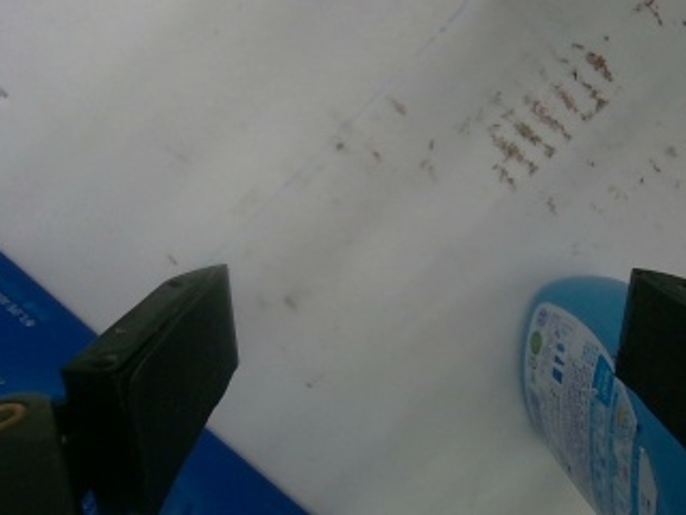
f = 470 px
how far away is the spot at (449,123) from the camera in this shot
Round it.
Its depth is about 21 cm.

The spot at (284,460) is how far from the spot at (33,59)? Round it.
Estimated: 22 cm.

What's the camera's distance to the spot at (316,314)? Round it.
Close to 23 cm.

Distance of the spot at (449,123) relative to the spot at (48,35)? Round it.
I'd say 18 cm.

